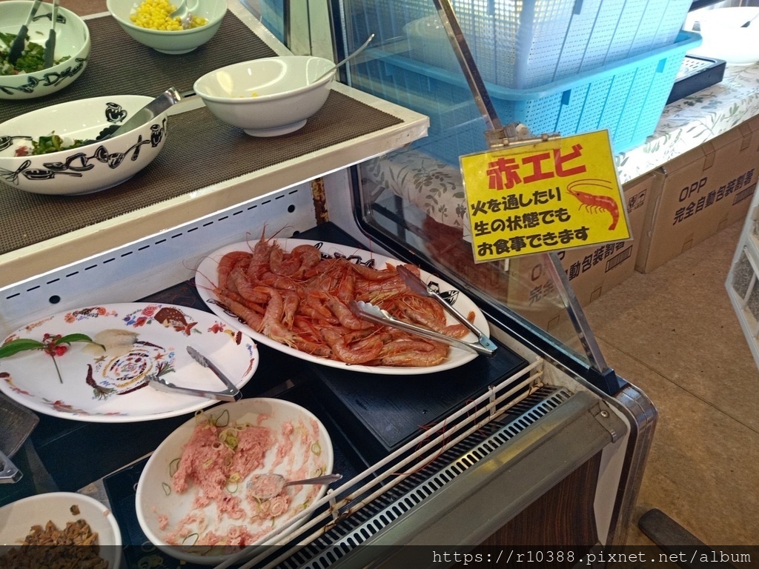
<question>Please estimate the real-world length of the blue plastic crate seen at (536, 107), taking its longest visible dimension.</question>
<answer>51.7 cm</answer>
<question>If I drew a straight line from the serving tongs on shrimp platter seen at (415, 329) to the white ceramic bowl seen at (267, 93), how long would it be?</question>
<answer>37.8 cm</answer>
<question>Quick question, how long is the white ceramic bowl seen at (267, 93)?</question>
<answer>15.9 cm</answer>
